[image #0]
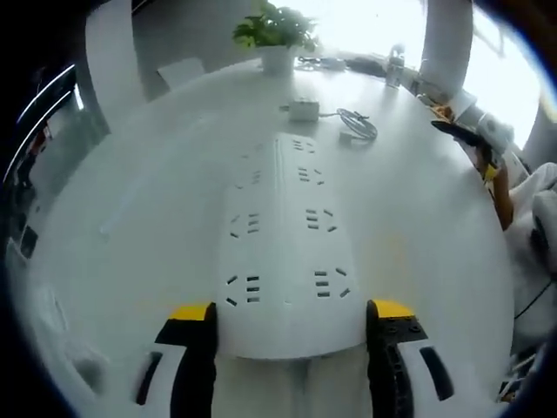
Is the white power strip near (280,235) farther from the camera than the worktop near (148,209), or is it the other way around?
The worktop
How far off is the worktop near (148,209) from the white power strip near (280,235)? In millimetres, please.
171 mm
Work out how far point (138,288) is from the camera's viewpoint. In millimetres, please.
122 mm
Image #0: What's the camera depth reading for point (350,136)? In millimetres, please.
236 mm
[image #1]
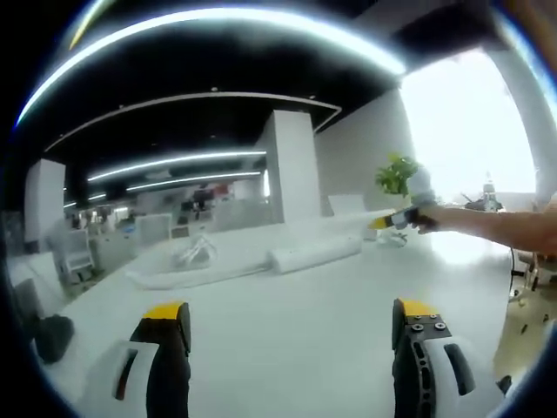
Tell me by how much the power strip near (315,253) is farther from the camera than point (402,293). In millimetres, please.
163 mm
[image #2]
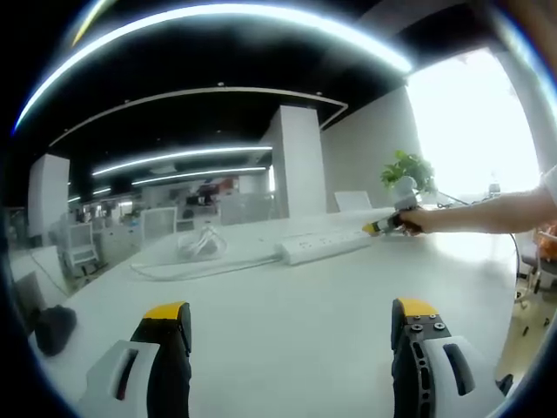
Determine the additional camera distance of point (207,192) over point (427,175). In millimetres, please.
3510 mm
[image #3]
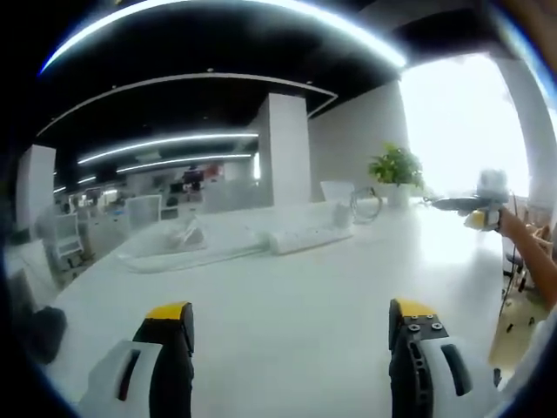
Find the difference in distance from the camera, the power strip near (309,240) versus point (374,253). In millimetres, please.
47 mm
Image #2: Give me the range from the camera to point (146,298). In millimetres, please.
195 mm
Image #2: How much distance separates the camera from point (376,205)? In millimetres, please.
2688 mm
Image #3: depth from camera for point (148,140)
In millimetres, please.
3236 mm
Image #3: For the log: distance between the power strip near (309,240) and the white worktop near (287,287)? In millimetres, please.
140 mm
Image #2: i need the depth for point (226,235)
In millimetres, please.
691 mm
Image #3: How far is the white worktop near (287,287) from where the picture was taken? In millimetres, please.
219 mm
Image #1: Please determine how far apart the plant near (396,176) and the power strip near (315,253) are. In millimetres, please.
752 mm
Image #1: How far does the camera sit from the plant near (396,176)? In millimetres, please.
817 mm
